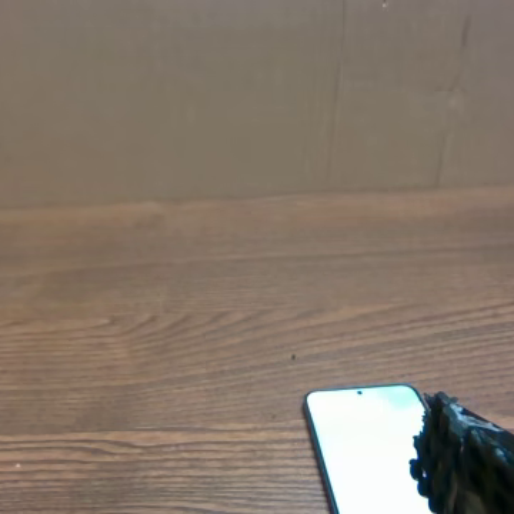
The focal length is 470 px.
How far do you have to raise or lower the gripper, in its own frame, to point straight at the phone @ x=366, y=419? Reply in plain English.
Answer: It's 5.8 inches down.
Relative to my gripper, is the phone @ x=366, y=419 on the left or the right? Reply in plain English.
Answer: Right.
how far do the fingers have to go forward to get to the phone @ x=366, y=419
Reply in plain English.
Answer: The phone @ x=366, y=419 is 5.7 inches ahead.
